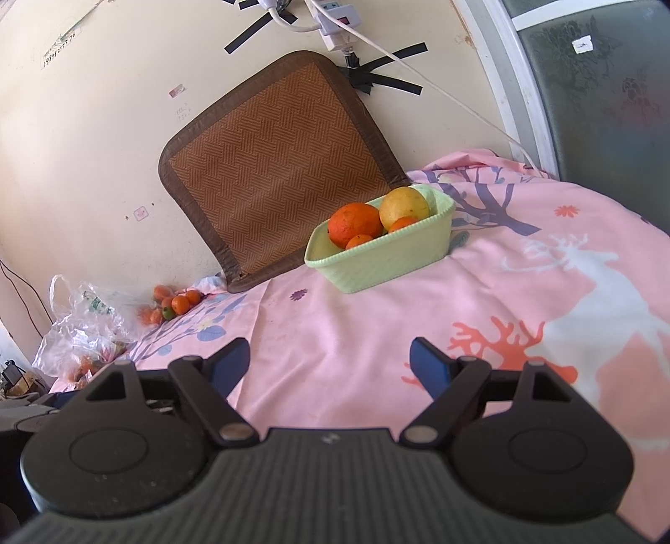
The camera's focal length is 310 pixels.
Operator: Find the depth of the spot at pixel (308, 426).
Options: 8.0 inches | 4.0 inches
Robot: 8.0 inches
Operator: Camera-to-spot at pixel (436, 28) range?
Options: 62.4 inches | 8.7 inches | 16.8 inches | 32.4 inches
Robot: 16.8 inches
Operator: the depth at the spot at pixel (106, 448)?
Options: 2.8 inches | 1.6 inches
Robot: 1.6 inches
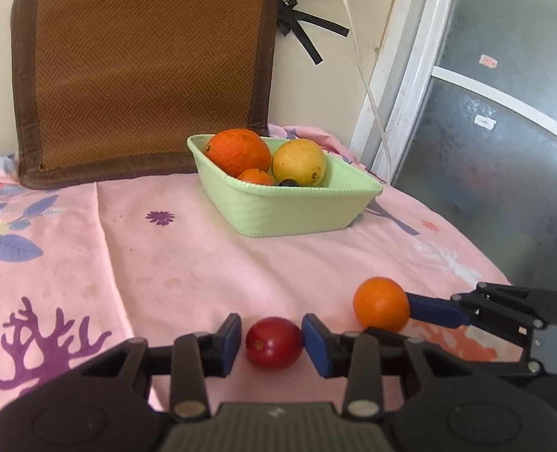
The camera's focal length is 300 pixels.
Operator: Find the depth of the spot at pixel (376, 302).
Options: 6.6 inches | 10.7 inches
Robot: 6.6 inches
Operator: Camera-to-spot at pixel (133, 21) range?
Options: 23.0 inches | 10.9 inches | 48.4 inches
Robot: 10.9 inches
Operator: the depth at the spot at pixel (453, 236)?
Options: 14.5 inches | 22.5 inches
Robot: 14.5 inches
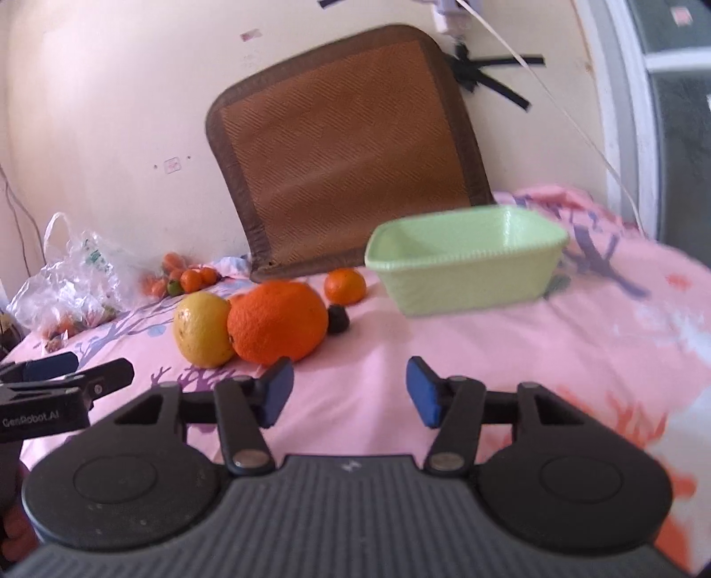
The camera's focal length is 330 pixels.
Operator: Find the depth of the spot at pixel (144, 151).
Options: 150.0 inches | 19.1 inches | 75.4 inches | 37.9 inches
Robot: 19.1 inches
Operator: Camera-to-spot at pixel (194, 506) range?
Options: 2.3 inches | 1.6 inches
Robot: 1.6 inches
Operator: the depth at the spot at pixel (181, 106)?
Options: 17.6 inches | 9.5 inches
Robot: 17.6 inches
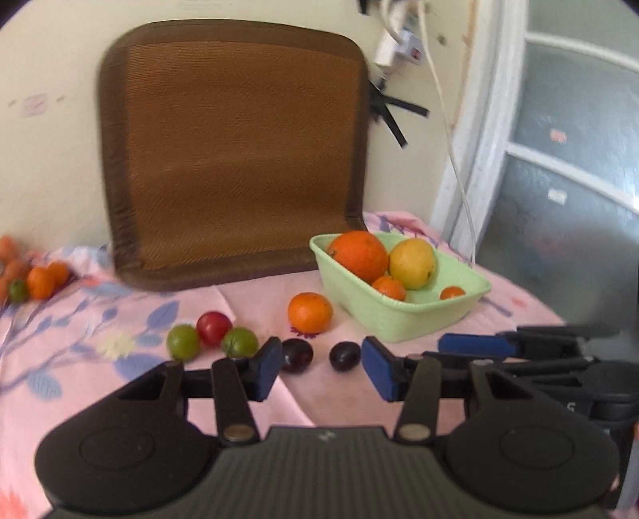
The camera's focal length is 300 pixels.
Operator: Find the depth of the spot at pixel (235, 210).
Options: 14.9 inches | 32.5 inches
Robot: 14.9 inches
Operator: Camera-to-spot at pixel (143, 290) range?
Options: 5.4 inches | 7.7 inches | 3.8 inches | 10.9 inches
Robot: 10.9 inches
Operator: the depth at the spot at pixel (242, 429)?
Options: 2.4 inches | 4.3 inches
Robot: 2.4 inches
